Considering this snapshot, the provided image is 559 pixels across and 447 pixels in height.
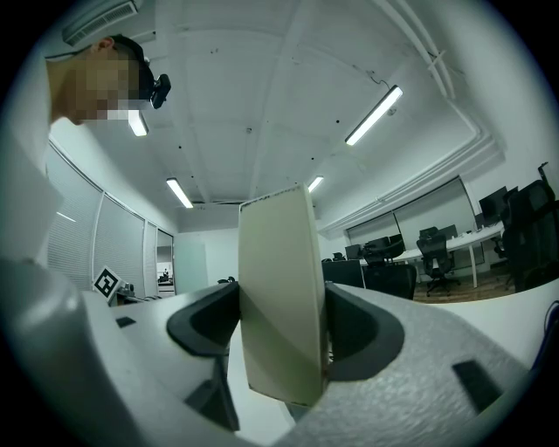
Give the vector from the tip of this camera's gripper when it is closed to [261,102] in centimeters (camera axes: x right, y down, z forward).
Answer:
(-28.5, -189.9, 157.3)

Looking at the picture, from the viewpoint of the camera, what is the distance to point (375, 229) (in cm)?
324.1

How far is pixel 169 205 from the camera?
10.120 ft

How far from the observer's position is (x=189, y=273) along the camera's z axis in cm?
318.9

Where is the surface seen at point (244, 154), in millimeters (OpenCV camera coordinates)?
(-814, -1447, 2767)

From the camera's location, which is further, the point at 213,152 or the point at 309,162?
the point at 309,162

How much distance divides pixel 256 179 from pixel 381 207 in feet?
10.481

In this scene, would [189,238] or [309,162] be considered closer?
[309,162]

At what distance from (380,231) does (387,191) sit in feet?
4.332

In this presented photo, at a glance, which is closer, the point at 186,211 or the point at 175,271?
the point at 175,271

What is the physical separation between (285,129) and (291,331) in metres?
2.806

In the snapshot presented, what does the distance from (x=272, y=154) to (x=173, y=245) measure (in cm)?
383.6

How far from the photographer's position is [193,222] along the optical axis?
3866 mm

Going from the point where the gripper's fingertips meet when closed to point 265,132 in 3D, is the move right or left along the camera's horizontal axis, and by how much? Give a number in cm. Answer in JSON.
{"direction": "left", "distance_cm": 25.4}

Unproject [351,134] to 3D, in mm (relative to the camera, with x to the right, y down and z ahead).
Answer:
(1151, -1345, 1751)

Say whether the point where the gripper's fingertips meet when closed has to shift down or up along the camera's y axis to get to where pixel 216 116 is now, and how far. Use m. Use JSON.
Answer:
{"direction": "up", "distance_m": 1.803}

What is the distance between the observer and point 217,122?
190.3 cm

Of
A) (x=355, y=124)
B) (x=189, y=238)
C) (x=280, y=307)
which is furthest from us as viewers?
(x=189, y=238)

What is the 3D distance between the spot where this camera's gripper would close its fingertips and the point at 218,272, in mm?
4151

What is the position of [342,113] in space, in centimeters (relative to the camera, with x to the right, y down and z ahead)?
(115.3, -192.1, 189.8)

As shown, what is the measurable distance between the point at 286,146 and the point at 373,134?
6.391ft

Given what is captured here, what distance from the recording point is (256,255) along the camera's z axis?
0.090 meters

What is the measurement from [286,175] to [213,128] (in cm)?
217.4

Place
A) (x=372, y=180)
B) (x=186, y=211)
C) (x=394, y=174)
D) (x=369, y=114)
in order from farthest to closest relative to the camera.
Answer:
(x=186, y=211), (x=372, y=180), (x=394, y=174), (x=369, y=114)

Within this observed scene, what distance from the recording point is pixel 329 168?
333.9 centimetres

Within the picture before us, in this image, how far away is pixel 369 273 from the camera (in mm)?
1135

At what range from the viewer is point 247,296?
0.083 meters
